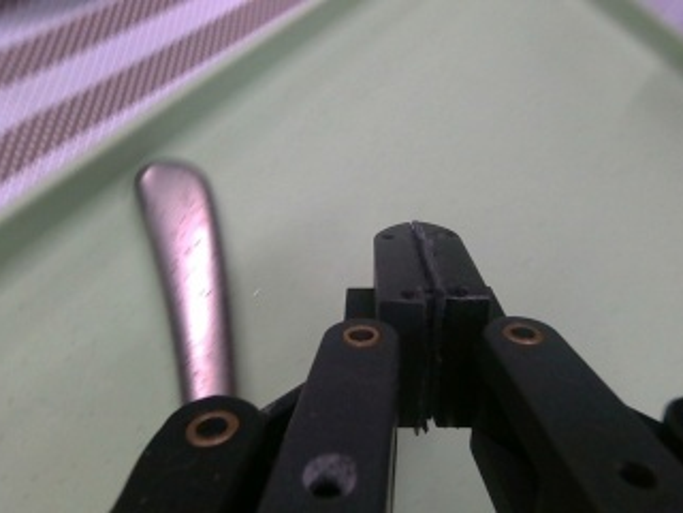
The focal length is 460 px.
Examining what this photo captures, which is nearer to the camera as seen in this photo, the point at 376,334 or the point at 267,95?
the point at 376,334

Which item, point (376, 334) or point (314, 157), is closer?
point (376, 334)

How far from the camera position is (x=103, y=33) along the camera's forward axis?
14.2 centimetres

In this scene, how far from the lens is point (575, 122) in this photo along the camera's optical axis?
17.9cm

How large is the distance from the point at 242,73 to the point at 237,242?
53 mm

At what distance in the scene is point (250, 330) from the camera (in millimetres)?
114

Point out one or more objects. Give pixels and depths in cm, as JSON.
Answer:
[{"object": "metal utensil handle", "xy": [193, 278], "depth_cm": 11.5}]

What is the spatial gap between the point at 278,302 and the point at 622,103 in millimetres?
175

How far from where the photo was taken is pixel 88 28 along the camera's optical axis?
0.141 meters

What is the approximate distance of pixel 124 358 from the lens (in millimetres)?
104

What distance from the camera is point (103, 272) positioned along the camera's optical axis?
0.111 meters

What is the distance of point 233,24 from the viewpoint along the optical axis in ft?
0.514

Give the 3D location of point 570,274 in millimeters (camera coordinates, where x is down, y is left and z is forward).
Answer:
(6, -75, 148)

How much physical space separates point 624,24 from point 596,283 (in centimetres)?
14.5

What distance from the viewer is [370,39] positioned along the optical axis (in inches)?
6.56

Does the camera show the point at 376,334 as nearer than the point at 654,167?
Yes

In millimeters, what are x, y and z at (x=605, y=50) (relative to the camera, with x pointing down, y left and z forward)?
(-95, -122, 206)

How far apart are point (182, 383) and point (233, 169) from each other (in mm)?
59
